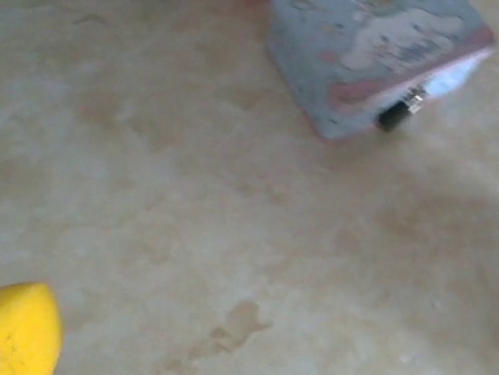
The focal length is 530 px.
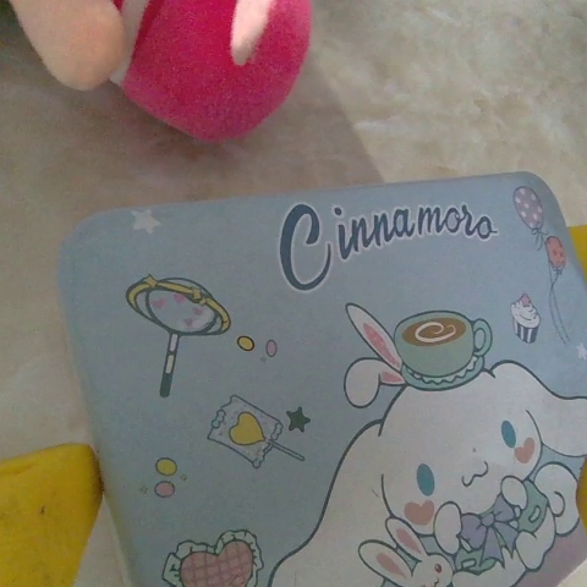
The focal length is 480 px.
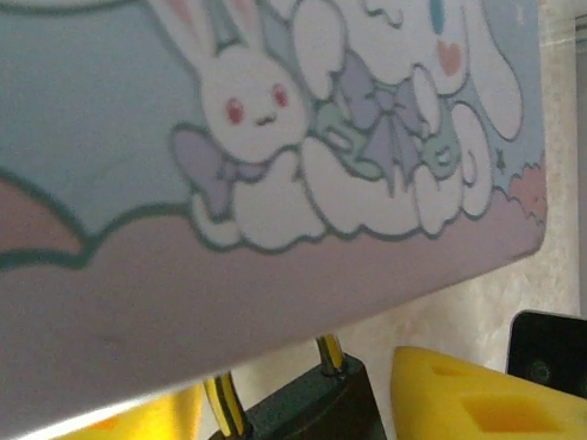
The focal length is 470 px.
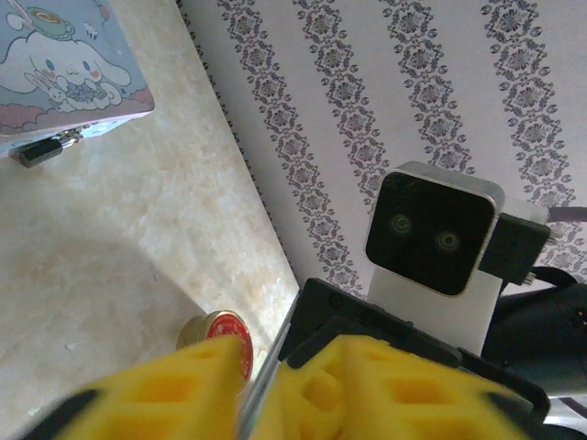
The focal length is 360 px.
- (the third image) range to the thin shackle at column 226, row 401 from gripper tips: 0.7 in
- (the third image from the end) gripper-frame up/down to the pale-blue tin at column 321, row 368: 0.2 in up
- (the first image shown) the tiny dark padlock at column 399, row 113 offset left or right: 2.6 in right
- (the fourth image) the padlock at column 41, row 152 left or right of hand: left
